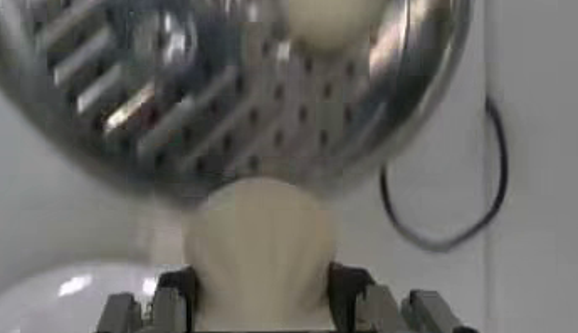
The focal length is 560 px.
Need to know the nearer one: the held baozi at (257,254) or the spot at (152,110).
It looks like the held baozi at (257,254) is nearer.
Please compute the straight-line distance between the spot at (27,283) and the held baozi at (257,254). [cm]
Approximately 31 cm.
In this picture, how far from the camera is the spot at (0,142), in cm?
Approximately 46 cm.
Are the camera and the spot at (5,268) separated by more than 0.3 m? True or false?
True
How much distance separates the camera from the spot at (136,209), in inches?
Somewhere near 19 in.
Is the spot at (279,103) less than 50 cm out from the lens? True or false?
True
